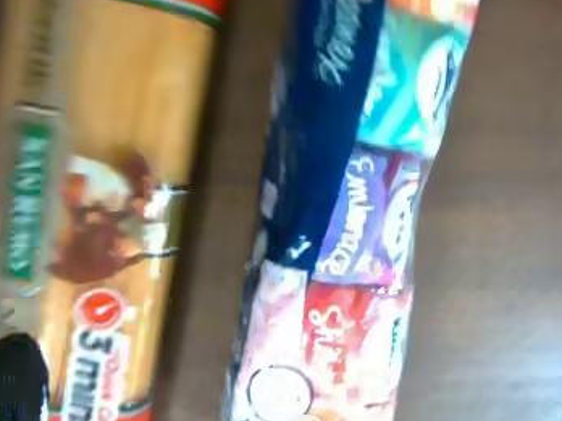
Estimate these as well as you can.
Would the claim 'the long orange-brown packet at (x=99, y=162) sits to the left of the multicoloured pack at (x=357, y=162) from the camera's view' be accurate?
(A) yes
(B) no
A
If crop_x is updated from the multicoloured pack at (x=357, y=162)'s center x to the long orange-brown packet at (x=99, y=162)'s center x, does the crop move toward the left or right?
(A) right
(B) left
B
